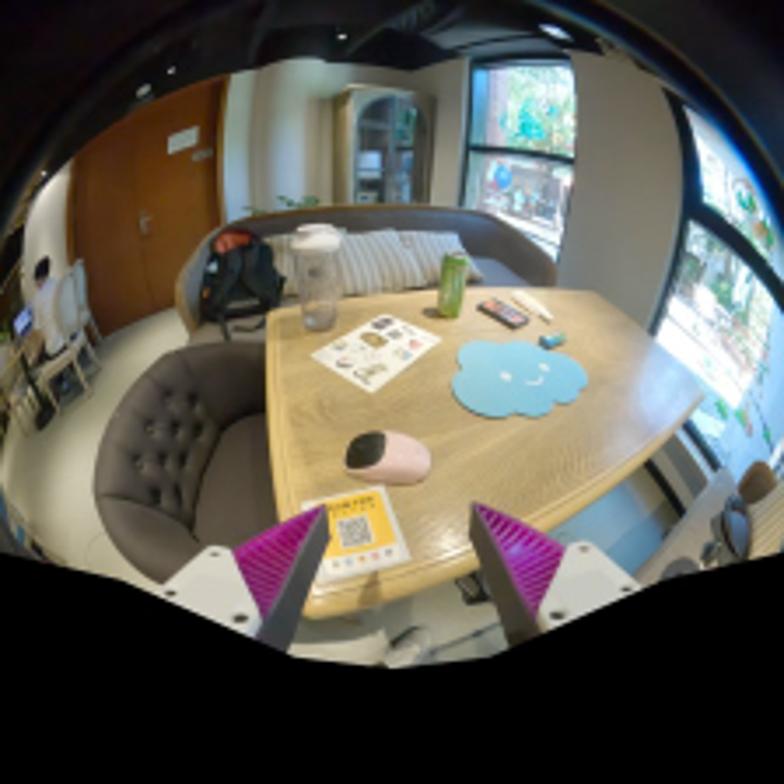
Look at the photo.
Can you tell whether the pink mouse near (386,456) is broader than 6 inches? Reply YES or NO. NO
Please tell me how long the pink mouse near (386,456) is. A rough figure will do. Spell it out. Four inches
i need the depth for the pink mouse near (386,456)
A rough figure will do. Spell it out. Fourteen inches
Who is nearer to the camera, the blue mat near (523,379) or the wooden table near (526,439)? The wooden table
